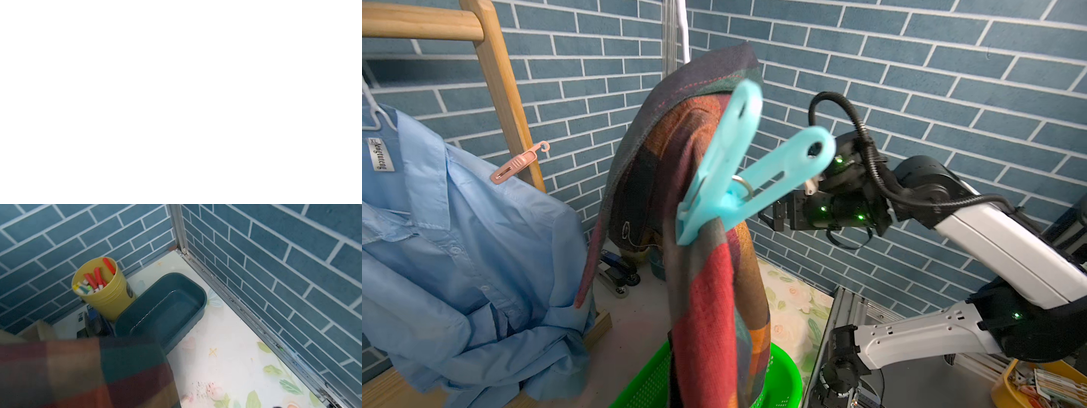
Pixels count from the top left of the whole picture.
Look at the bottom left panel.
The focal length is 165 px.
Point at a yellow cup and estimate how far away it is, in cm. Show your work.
Pixel: (104, 293)
Edge pixels: (89, 304), (120, 270)
Apparent size = √((120 - 89)² + (304 - 270)²) = 46 px
Actual size ≈ 11.2 cm
Depth = focal length × actual size / apparent size = 165 × 11.2 / 46 = 40.2 cm
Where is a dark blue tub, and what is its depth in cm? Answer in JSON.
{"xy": [165, 311], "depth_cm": 51.9}
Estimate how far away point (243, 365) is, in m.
0.421
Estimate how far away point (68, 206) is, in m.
0.426
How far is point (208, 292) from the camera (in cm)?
53.5
